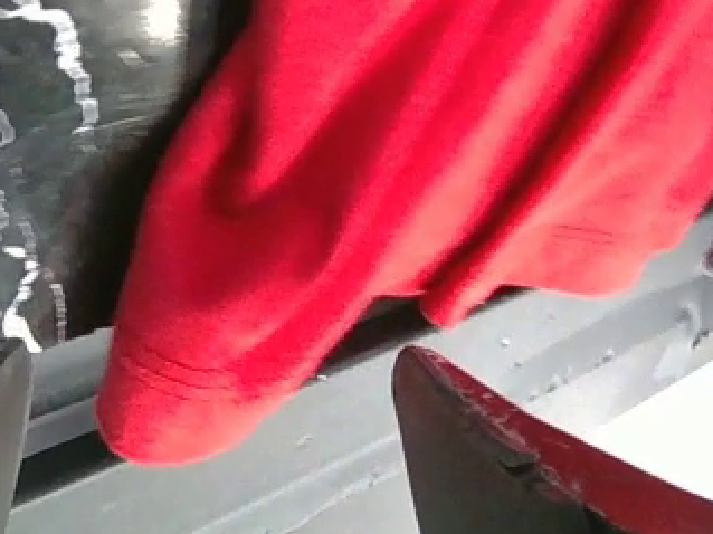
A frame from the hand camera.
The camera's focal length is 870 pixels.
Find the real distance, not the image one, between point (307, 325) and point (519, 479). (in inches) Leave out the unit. 3.2
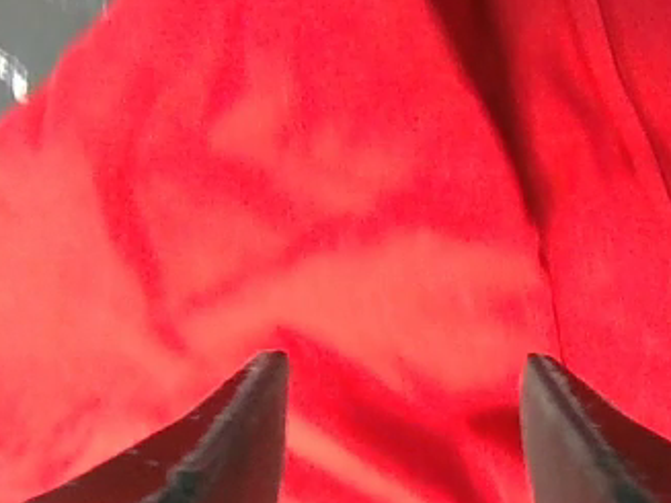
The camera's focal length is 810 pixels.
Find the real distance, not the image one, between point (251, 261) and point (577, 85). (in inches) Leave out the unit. 4.4
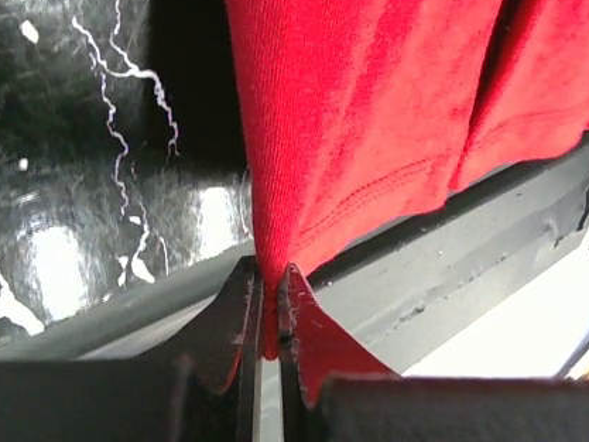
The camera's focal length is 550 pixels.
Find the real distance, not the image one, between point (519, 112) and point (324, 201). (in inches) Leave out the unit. 4.3
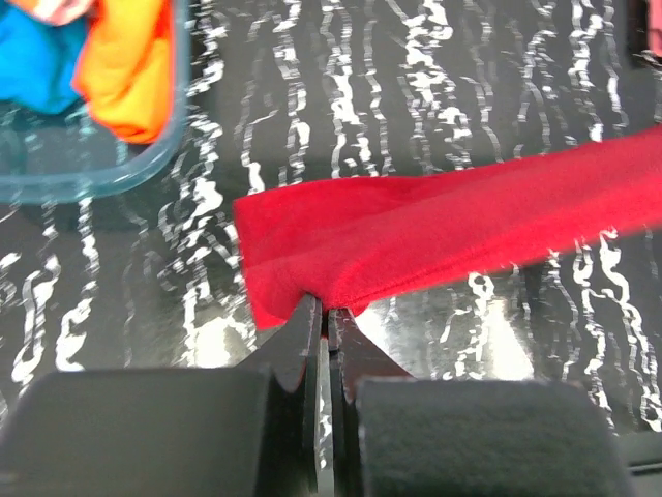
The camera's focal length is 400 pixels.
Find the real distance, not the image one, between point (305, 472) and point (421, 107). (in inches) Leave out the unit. 18.8
